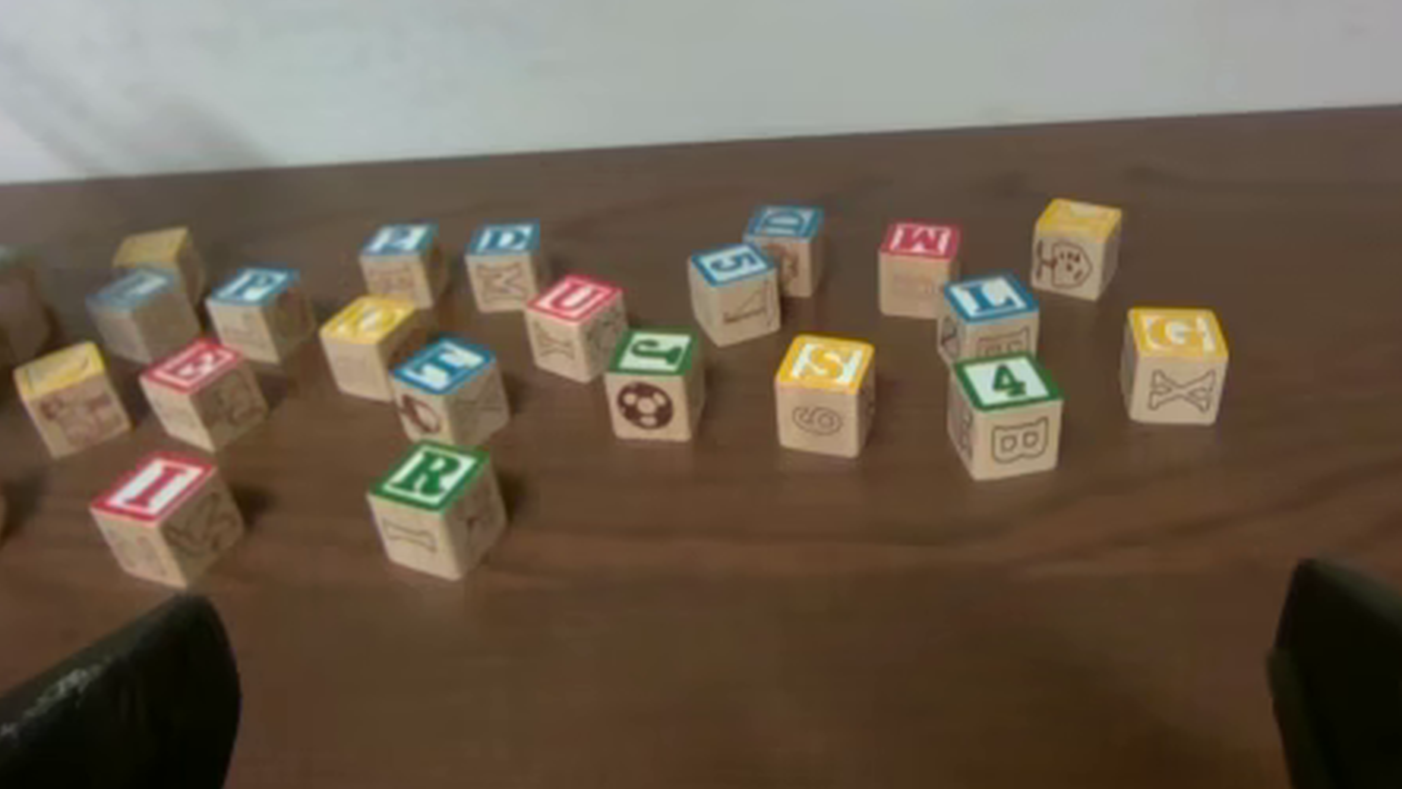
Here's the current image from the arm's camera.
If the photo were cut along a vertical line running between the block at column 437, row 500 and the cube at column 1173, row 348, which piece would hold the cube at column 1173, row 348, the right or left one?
right
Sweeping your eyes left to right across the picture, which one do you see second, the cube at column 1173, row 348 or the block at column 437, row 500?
the cube
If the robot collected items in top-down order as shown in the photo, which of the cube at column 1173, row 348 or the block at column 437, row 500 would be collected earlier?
the cube
